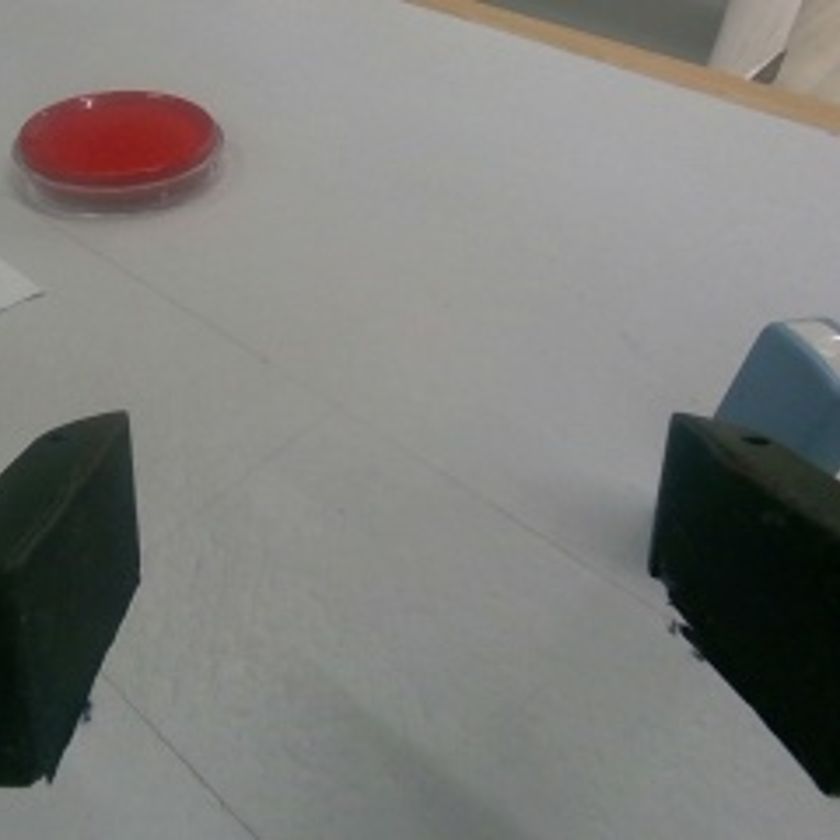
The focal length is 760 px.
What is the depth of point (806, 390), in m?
0.138
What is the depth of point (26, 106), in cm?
34.2
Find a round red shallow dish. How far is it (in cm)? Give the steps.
Location: (120, 148)
Opposite edges: (15, 148), (218, 148)
Span in the image = 218 - 15 = 203 px
Physical span ≈ 7.6 cm
Depth = focal length · physical span / span in the image = 760 · 7.6 / 203 = 28.5 cm
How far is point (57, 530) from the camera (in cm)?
7.4
